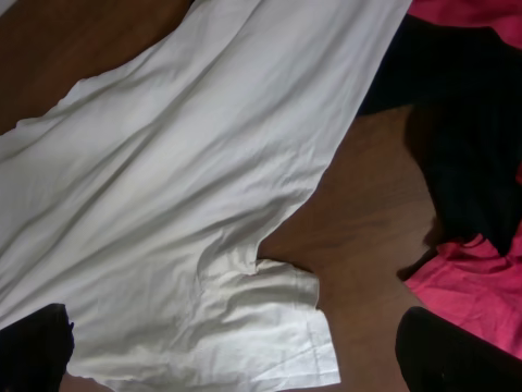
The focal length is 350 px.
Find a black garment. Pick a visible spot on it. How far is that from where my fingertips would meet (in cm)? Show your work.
Where the fingertips would meet: pixel (233, 324), depth ≈ 9.5 cm
Black garment: pixel (450, 66), depth ≈ 29.8 cm
Ahead = object depth - fingertip depth = 29.8 - 9.5 = 20.3 cm
Right of the fingertips ≈ 18.5 cm
Down from the fingertips ≈ -14.4 cm
Total distance = sqrt(ahead^2 + right^2 + down^2) = sqrt(20.3^2 + 18.5^2 + (-14.4)^2) = 31.0 cm
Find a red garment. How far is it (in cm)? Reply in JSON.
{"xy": [511, 297], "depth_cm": 30.6}
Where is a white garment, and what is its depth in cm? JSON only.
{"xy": [108, 212], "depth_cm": 41.9}
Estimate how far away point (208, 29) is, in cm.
35.9
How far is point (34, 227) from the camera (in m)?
0.456
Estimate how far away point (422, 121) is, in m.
0.328
